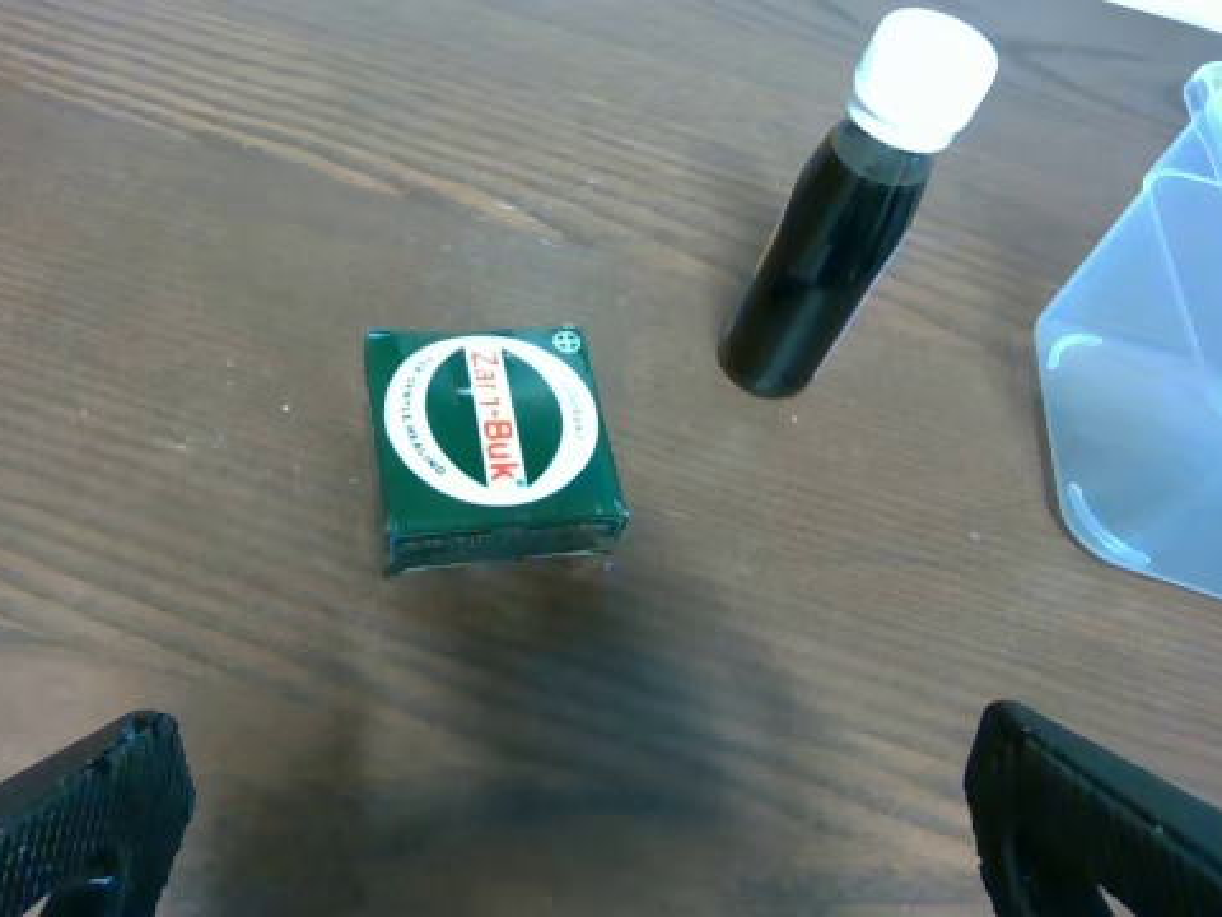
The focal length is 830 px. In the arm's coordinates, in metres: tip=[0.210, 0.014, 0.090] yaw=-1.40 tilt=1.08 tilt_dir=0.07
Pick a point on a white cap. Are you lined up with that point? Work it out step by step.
White cap: pixel (927, 64)
Where the gripper would land if it went straight down: (465, 887)
Offset right in the image: about 0.088 m
Offset up in the image: about 0.160 m
Image right, in the arm's axes = (cos(yaw), sin(yaw)) = (cos(-1.40), sin(-1.40)) = (0.170, -0.985)
Image up, in the arm's axes = (-sin(yaw), cos(yaw)) = (0.985, 0.170)
Move = offset right * image right + offset up * image up = 0.088 * (0.170, -0.985) + 0.160 * (0.985, 0.170) = (0.173, -0.059) m
New position = tip + move = (0.210, 0.014) + (0.173, -0.059) = (0.383, -0.045) m
Distance to move = sqrt(0.173^2 + (-0.059)^2) = 0.183 m
Lined up (within 0.02 m)? 0.183 >= 0.02, so no
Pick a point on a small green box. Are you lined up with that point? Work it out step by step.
Small green box: pixel (497, 475)
Where the gripper would land if it went straight down: (465, 887)
Offset right in the image: about -0.001 m
Offset up in the image: about 0.088 m
Image right, in the arm's axes = (cos(yaw), sin(yaw)) = (cos(-1.40), sin(-1.40)) = (0.170, -0.985)
Image up, in the arm's axes = (-sin(yaw), cos(yaw)) = (0.985, 0.170)
Move = offset right * image right + offset up * image up = -0.001 * (0.170, -0.985) + 0.088 * (0.985, 0.170) = (0.087, 0.016) m
New position = tip + move = (0.210, 0.014) + (0.087, 0.016) = (0.297, 0.030) m
Distance to move = sqrt(0.087^2 + 0.016^2) = 0.088 m
Lined up (within 0.02 m)? 0.088 >= 0.02, so no
